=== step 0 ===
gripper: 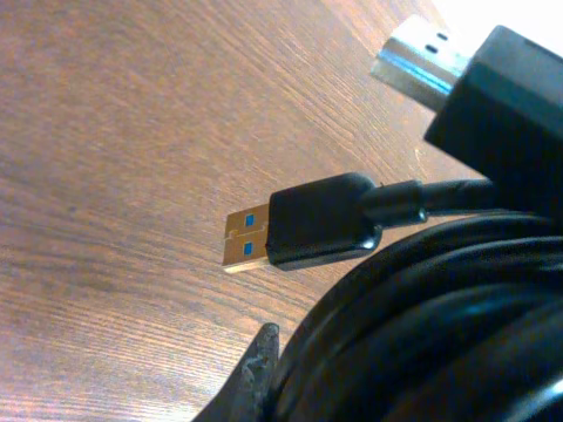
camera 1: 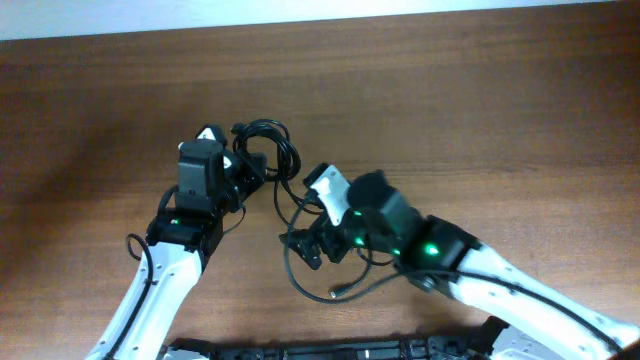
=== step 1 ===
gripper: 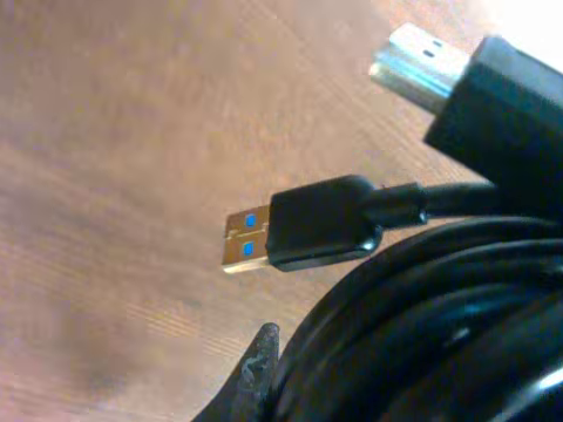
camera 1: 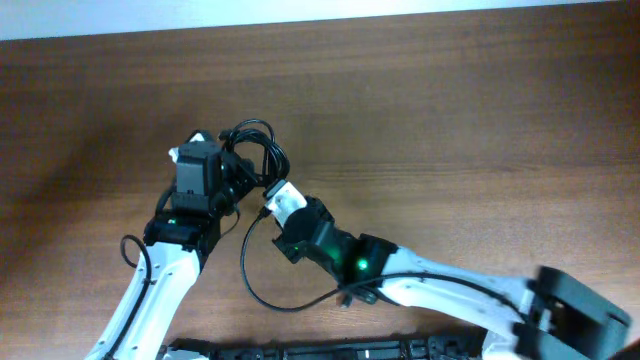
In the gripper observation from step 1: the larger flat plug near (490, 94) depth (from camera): 70 mm
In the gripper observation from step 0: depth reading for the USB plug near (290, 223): 121 mm
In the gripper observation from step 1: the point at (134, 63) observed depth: 214 mm
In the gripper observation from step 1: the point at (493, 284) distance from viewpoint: 73 mm
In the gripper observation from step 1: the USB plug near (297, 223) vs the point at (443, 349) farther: The USB plug near (297, 223)
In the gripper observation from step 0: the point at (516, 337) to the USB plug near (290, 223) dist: 73 mm
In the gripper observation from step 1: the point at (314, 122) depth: 276 mm
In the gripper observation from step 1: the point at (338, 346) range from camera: 74 mm
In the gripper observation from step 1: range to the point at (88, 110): 201 mm
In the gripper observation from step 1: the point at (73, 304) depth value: 191 mm
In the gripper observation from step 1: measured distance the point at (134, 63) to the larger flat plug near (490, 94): 195 mm
